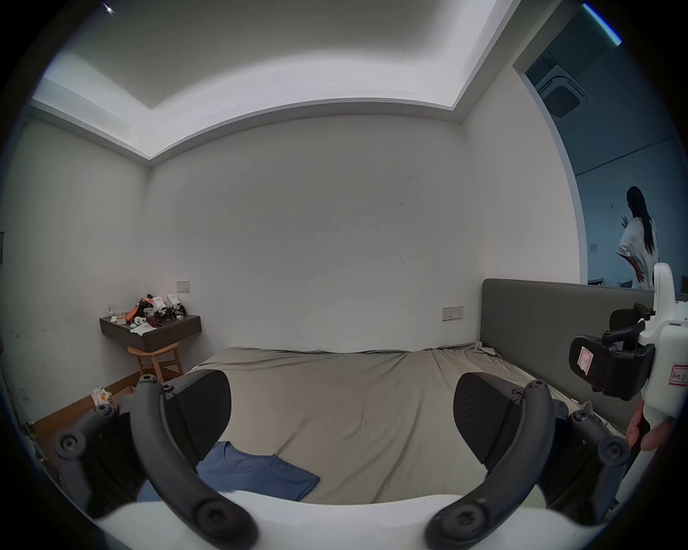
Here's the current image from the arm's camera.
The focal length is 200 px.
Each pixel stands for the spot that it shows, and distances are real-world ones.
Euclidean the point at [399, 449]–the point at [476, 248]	1.40 m
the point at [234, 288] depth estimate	1.39 m
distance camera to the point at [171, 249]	1.40 m
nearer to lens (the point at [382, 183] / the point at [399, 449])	The point at [399, 449]
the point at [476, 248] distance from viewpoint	1.32 m
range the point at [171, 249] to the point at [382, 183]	1.88 m
